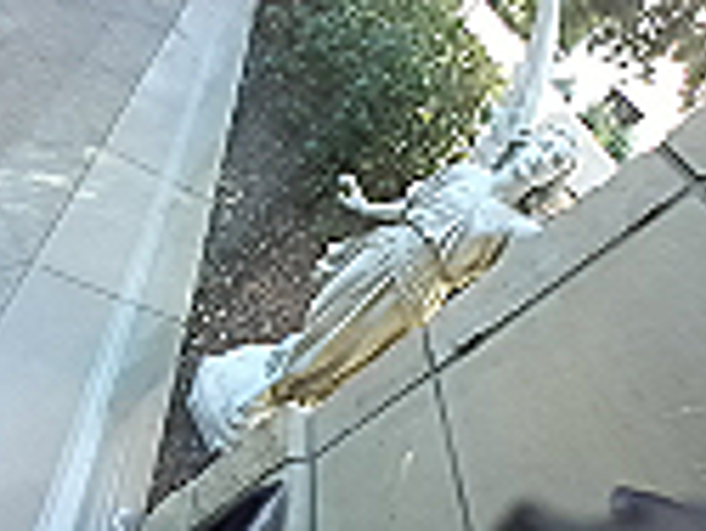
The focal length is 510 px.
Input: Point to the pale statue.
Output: 398,268
